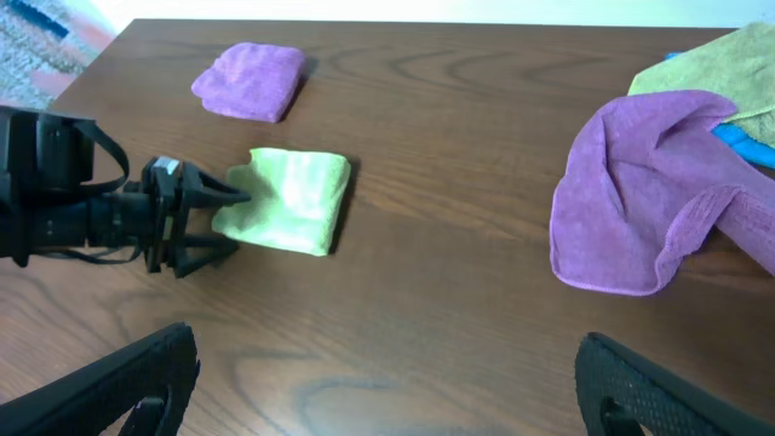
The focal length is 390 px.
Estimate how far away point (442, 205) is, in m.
0.456
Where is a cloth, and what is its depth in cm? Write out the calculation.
Location: (652, 195)
Edges: (662, 92), (662, 287)
Size in pixels = 287 - 92 = 195 px
True size ≈ 18.6 cm
Depth = focal length × true size / size in pixels = 390 × 18.6 / 195 = 37.2 cm
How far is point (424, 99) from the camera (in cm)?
54.6
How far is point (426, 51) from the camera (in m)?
0.596
